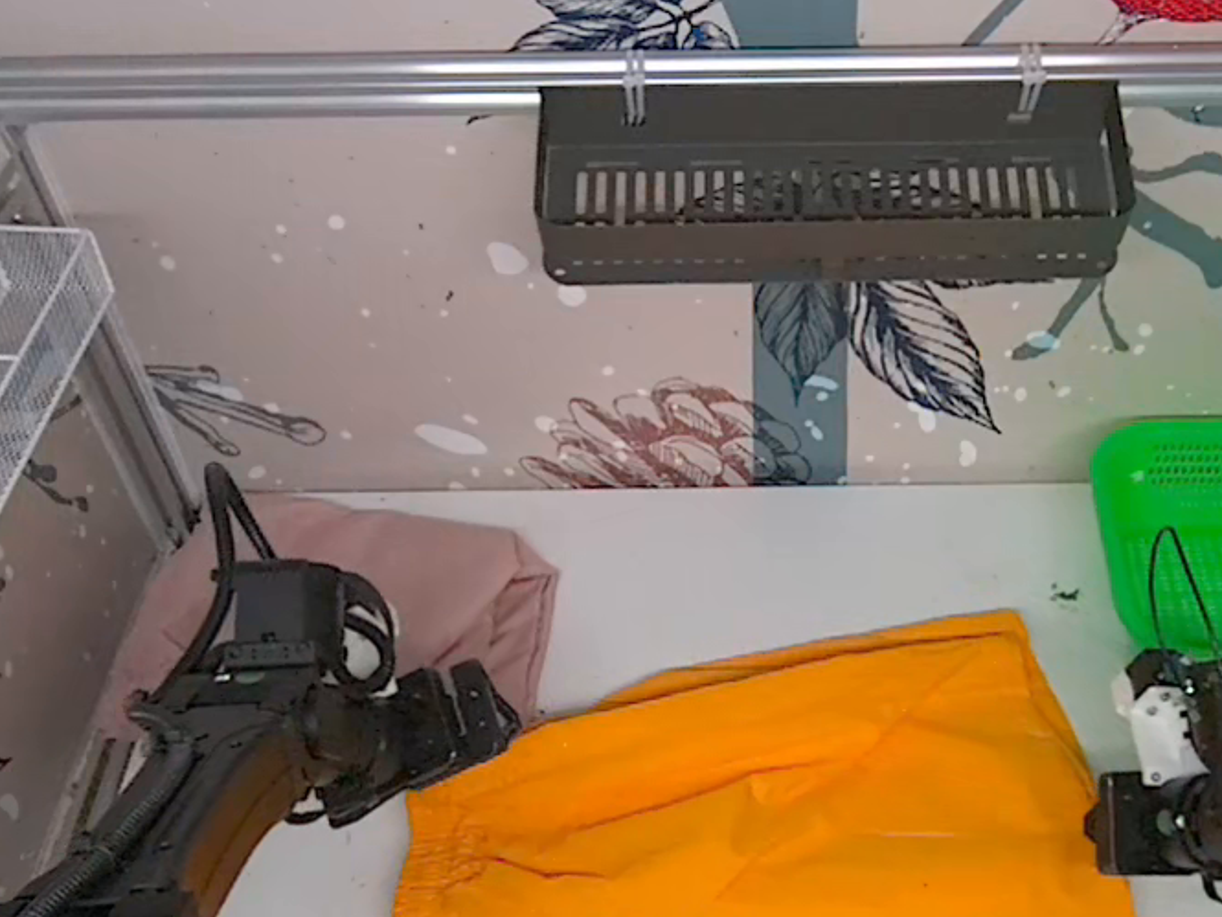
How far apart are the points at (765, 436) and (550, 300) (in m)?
0.232
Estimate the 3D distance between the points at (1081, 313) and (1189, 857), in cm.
50.7
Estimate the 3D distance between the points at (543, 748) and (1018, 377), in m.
0.539
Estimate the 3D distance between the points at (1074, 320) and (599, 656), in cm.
49.2
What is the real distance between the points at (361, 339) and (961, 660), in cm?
57.3
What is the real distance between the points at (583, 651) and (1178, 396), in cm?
58.0
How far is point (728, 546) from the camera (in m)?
1.214
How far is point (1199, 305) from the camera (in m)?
1.126
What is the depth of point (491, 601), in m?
1.118
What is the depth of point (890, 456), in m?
1.240
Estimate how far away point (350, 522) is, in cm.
119.2
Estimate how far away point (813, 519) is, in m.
1.237
